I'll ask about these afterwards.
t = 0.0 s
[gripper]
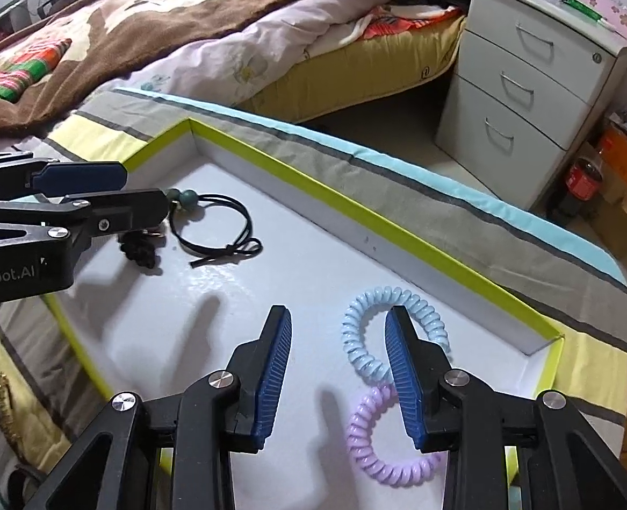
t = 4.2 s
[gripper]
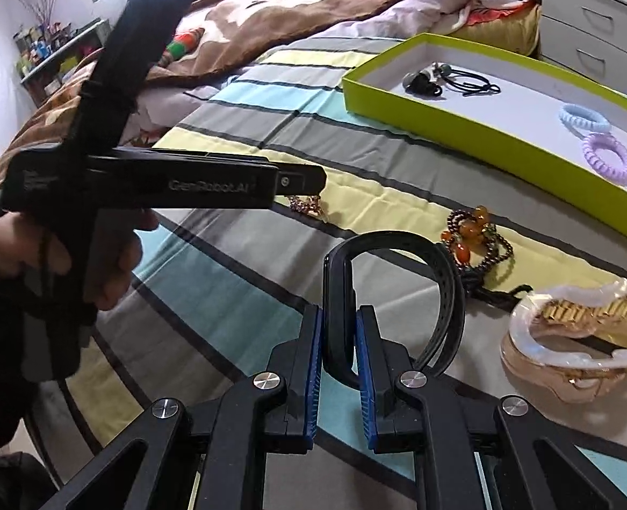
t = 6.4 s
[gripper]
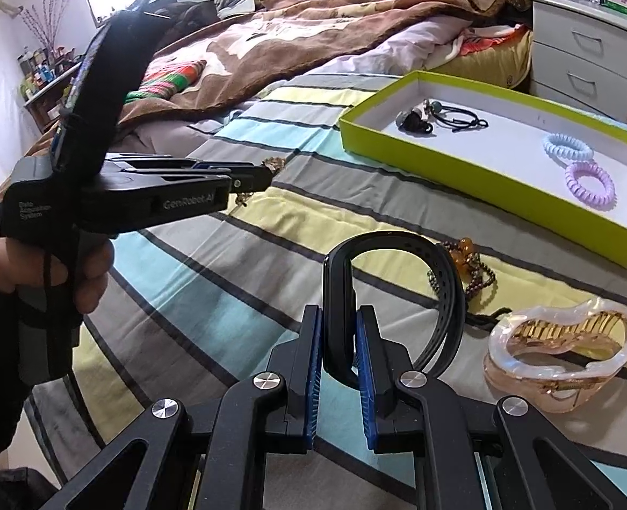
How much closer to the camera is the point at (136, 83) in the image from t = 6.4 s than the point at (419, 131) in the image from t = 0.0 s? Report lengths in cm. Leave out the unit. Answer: 89.5
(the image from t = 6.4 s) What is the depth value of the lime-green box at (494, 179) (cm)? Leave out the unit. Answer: 20.4
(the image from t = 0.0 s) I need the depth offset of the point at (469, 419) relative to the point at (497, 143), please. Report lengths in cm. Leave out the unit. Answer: -70.7
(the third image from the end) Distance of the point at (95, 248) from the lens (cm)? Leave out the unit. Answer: 19.4
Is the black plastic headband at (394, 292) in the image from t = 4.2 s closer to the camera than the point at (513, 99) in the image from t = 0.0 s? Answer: yes
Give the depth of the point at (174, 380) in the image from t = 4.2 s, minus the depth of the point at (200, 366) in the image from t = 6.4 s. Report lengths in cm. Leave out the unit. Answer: -2.8
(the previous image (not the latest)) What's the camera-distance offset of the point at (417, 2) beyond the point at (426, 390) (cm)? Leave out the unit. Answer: 51.4
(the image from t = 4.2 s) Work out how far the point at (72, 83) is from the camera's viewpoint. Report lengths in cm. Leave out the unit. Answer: 89.0
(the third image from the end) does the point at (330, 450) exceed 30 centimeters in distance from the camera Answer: no
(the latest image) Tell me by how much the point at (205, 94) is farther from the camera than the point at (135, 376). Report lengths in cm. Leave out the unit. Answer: 47.4
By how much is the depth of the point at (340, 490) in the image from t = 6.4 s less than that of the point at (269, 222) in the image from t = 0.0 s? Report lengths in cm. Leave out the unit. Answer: 6.9
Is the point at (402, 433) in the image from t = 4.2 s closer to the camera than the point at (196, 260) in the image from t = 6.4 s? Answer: yes
